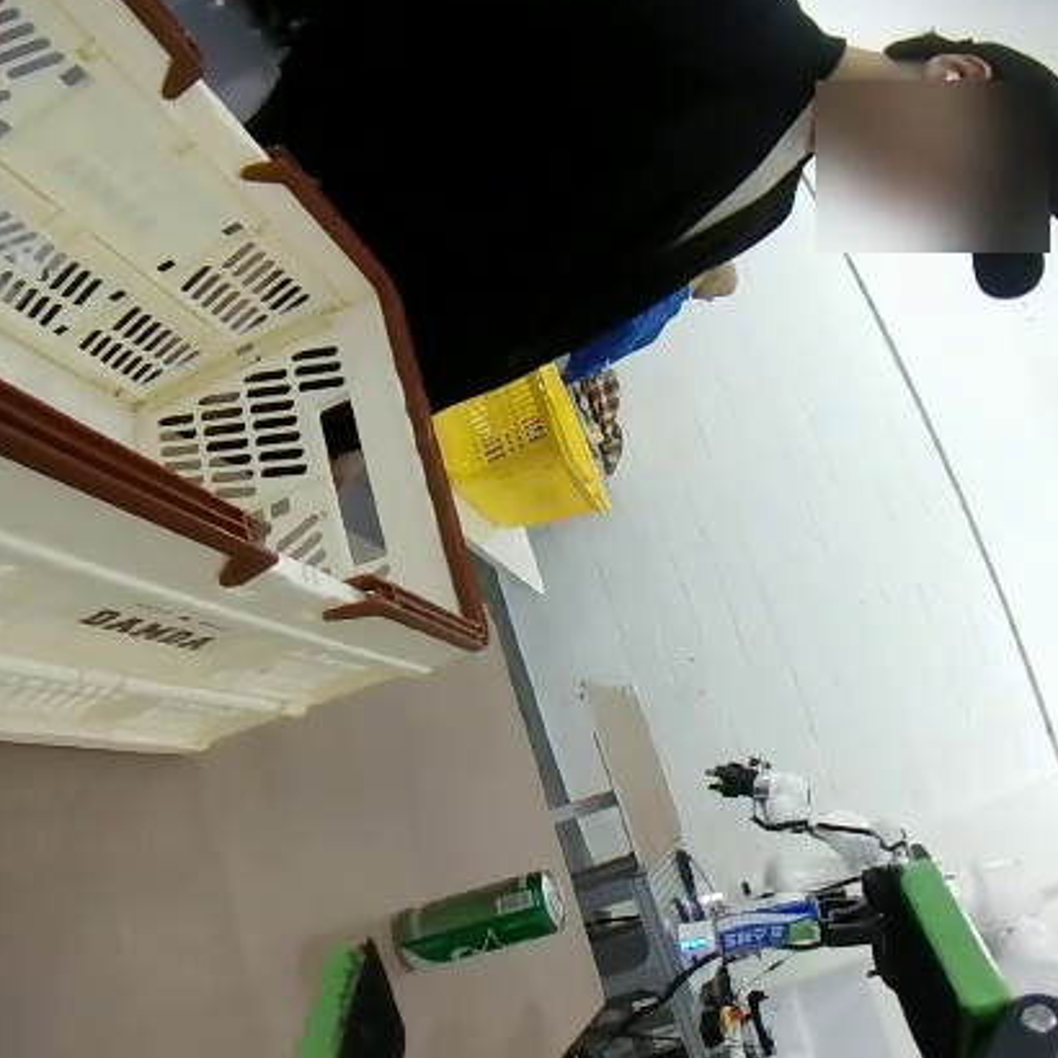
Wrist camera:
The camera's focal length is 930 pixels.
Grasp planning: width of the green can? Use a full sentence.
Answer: The physical width of the green can comes out to 53 mm.
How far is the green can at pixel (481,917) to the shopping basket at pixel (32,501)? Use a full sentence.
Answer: Going straight from the green can to the shopping basket covers 551 mm.
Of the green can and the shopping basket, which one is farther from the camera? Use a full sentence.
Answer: Of the shopping basket and the green can, the camera is farther from the green can.
